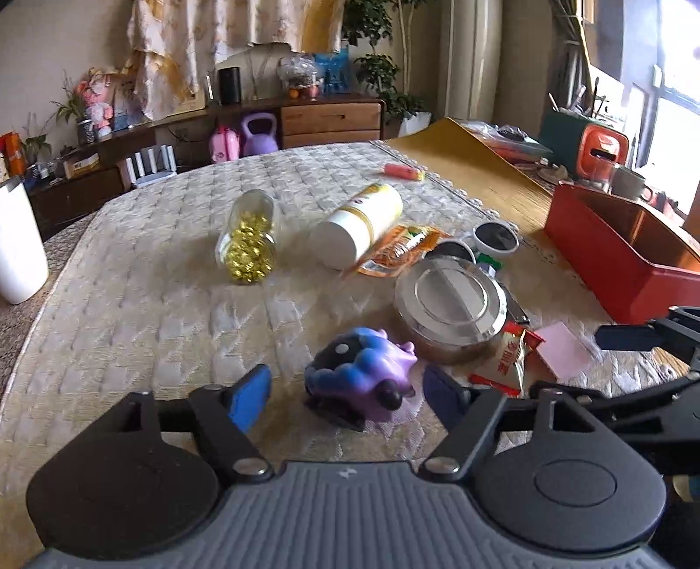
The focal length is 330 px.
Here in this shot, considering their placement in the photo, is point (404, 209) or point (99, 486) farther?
point (404, 209)

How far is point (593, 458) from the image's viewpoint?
0.162 ft

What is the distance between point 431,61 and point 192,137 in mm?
1443

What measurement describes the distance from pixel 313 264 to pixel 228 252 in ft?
0.247

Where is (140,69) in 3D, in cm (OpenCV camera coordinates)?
(-104.7, -112.7, 112.4)

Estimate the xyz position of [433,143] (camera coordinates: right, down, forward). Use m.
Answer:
(0.179, -0.304, 0.608)

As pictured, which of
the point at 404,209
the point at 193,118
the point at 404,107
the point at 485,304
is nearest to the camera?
the point at 485,304

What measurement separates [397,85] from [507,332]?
6.011ft

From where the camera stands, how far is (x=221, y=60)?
49.64 inches

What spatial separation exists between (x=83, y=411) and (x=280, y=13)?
1.791 metres

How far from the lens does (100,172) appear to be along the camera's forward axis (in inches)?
47.92

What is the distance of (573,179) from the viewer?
21.57 inches

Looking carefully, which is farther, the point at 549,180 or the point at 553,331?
the point at 549,180

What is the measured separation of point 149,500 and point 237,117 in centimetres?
174.6

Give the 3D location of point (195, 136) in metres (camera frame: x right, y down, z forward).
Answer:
(-0.853, -0.875, 1.562)

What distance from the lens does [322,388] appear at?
14.5cm

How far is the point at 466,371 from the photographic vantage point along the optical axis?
0.194 m

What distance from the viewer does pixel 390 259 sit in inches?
10.28

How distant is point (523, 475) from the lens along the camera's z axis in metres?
0.051

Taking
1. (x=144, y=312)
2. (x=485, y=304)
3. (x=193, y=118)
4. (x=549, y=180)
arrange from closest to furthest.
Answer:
(x=485, y=304) < (x=144, y=312) < (x=549, y=180) < (x=193, y=118)

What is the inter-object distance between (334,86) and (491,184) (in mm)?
1565

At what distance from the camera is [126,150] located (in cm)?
131.7

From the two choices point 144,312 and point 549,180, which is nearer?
point 144,312
